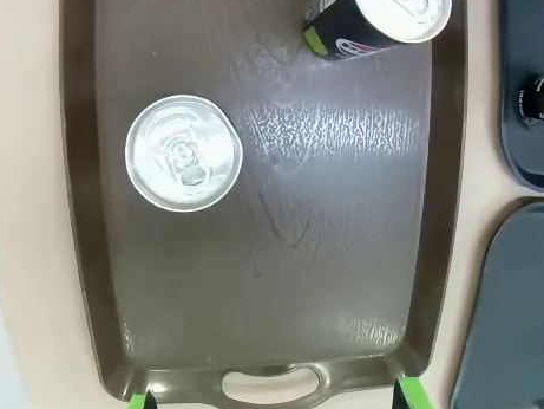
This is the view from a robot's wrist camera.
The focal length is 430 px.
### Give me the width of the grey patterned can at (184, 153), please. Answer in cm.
Approximately 5.2 centimetres.

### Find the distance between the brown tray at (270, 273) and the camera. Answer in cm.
Approximately 33.5 centimetres.

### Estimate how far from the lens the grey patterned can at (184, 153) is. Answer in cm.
Approximately 18.1 centimetres.

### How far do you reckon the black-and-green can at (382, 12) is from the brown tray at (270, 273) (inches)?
Approximately 8.4 inches.

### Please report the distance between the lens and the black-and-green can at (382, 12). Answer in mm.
Approximately 164 millimetres.

